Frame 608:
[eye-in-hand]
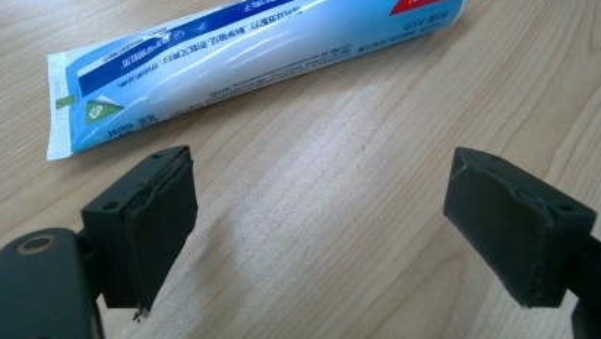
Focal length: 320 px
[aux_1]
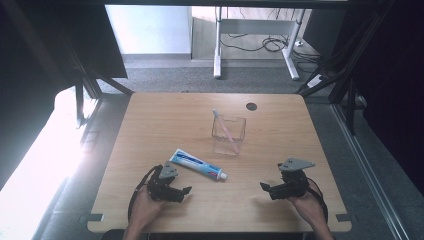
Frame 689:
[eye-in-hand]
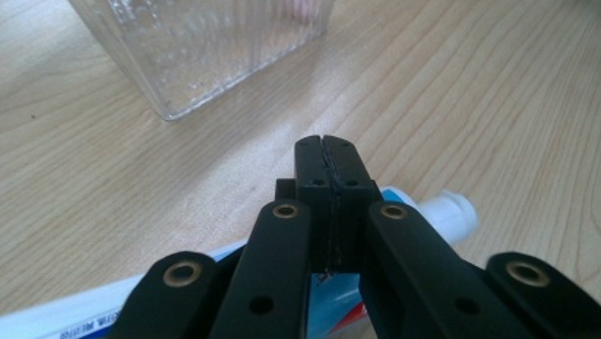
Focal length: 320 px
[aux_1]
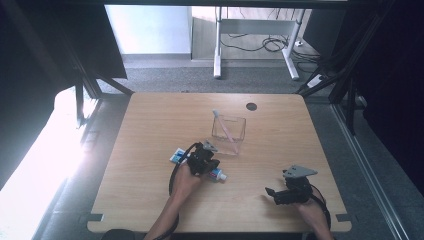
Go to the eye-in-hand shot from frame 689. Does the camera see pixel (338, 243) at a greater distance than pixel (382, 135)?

No

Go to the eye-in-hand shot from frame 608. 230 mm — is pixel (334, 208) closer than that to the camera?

Yes

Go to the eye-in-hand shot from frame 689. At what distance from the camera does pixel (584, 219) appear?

145 mm.

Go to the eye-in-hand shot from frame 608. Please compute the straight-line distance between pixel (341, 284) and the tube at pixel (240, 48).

They're about 99 mm apart.

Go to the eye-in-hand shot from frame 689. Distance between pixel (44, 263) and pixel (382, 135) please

Looks like 145 mm.

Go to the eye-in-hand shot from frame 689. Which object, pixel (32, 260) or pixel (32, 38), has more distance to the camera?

My answer is pixel (32, 38).

